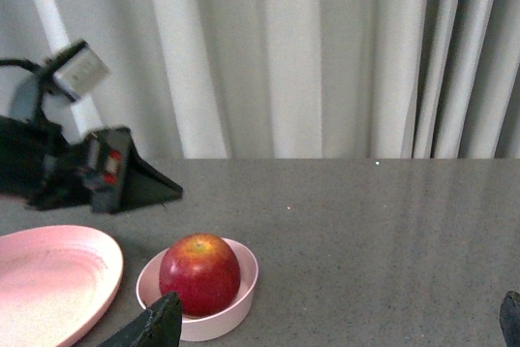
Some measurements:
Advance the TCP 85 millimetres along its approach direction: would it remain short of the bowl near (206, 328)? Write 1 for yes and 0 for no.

1

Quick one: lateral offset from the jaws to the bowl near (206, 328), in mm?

left by 102 millimetres

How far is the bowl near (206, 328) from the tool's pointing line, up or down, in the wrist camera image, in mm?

down by 196 millimetres

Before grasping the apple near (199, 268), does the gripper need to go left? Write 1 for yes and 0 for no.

1

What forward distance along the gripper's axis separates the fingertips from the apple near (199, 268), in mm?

201 millimetres

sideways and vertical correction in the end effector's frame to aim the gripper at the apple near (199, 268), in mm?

left by 107 millimetres, down by 146 millimetres

